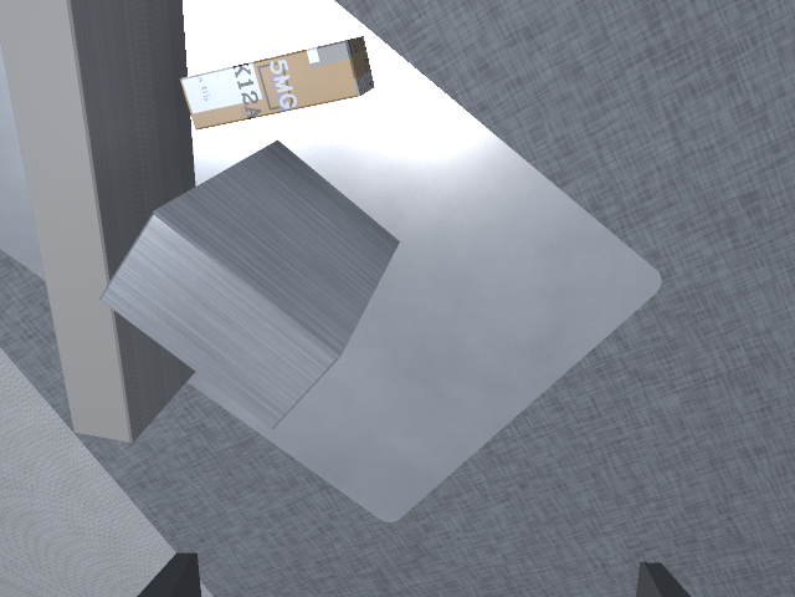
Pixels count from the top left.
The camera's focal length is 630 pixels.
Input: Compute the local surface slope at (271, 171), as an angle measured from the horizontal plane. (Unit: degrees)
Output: 90°
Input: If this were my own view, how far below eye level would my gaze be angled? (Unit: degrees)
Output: 63°
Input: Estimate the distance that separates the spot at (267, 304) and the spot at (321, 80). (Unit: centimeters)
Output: 10.1 cm
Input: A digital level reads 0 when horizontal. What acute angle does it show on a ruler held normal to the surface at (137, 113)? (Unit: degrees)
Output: 0°
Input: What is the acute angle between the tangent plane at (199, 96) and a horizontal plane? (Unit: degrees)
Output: 0°
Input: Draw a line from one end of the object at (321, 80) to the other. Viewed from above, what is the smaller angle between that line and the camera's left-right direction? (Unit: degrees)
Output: 12°
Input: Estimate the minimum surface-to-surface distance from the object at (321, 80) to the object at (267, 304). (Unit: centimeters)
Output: 1.4 cm
